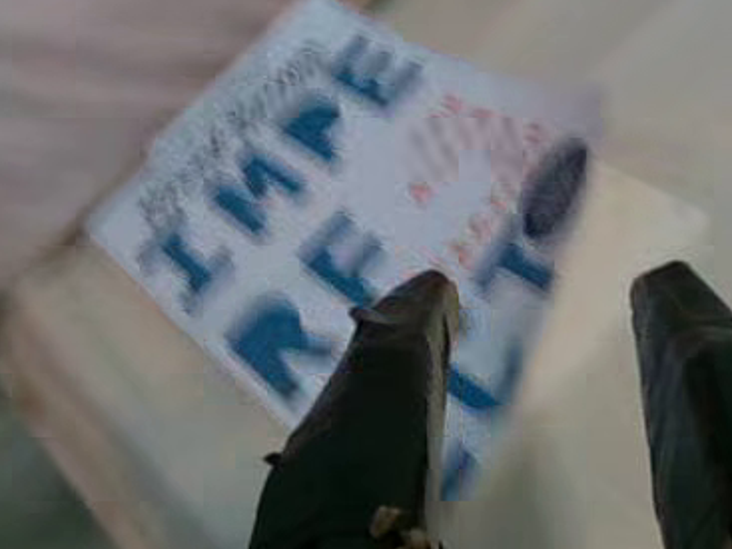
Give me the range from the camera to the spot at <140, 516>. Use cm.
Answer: 28.2 centimeters.
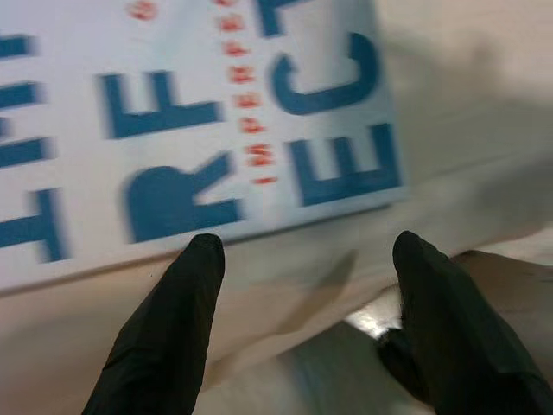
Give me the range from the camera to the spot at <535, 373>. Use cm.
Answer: 5.9 centimeters.
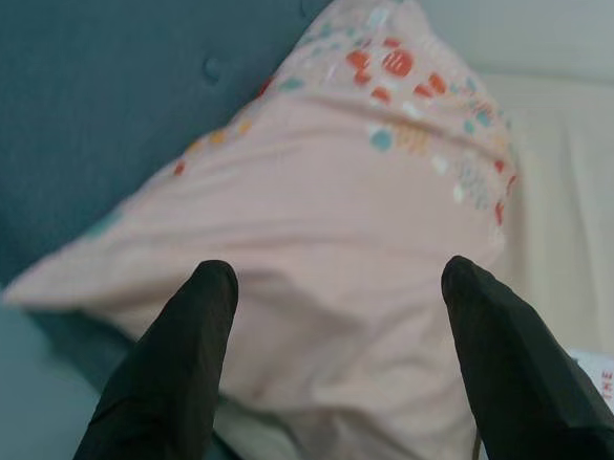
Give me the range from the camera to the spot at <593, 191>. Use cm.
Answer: 62.3 centimeters.
